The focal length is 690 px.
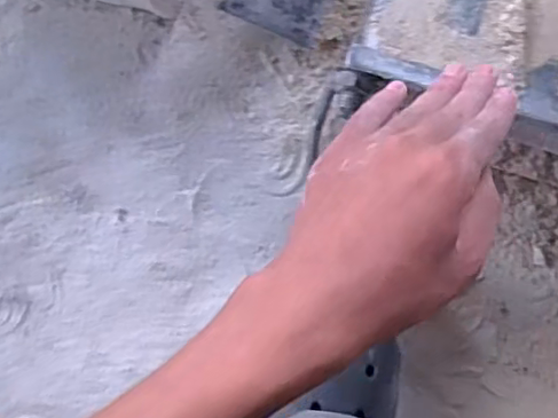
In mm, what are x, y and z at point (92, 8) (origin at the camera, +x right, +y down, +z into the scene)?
(-147, -160, 553)

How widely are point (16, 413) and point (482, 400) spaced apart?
0.347 m

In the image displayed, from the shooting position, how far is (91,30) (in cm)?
55.2

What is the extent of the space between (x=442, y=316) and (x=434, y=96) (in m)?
0.224

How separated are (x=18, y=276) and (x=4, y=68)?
0.164m

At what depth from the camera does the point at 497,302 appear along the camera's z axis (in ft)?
1.724

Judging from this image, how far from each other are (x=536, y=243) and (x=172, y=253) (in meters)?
0.279

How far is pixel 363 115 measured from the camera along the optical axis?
35.4 centimetres

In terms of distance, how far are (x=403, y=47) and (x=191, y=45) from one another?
0.677ft

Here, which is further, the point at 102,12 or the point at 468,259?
the point at 102,12

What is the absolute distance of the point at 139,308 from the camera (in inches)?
21.50

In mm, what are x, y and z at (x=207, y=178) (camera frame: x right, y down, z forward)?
(-53, -25, 543)

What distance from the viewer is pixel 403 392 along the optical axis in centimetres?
51.4

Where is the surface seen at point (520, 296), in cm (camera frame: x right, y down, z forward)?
(18.6, 6.6, 52.3)

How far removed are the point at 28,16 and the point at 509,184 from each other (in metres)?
0.403

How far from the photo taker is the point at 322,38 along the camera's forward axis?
0.530 meters

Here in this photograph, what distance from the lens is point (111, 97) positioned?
0.548 metres

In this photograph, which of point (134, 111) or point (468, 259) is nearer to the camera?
point (468, 259)

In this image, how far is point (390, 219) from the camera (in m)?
0.286

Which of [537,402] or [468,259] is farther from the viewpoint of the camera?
[537,402]

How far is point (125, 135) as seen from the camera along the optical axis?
545 millimetres
